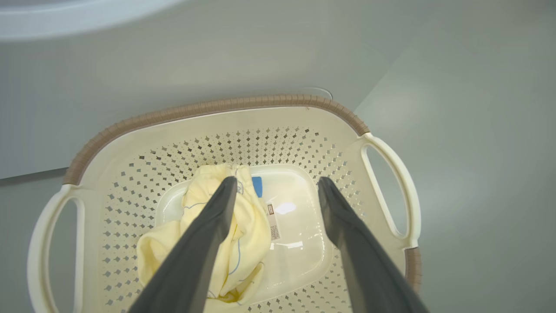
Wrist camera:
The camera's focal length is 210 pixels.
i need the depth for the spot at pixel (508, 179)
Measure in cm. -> It's roughly 42.1 centimeters from the lens.
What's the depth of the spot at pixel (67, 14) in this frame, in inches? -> I'd estimate 5.2 inches.
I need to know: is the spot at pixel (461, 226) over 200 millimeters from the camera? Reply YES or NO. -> YES.
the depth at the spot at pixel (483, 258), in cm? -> Looks like 34.7 centimeters.
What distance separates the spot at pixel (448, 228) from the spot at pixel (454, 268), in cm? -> It's about 6.3 centimeters.
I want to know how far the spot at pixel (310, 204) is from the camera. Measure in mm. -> 338 millimeters from the camera.
